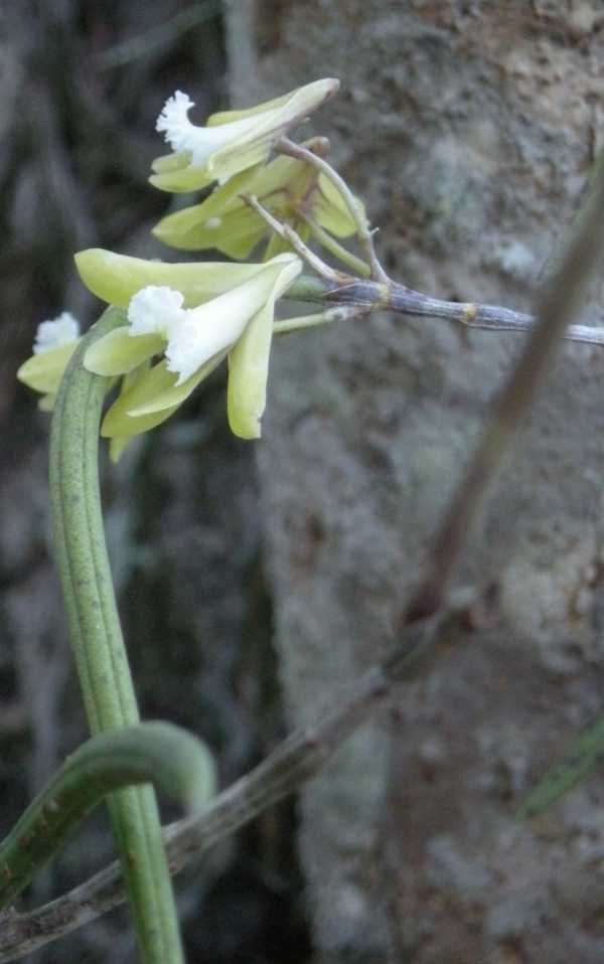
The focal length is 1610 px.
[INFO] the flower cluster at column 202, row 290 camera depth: 15.8 centimetres
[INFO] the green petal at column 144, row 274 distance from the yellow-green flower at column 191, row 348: 0.9 centimetres
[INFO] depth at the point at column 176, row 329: 15.2 centimetres
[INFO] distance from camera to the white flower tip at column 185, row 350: 15.3 centimetres
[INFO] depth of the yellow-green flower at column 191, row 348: 15.3 centimetres
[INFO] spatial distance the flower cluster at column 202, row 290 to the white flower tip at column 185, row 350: 0.8 centimetres
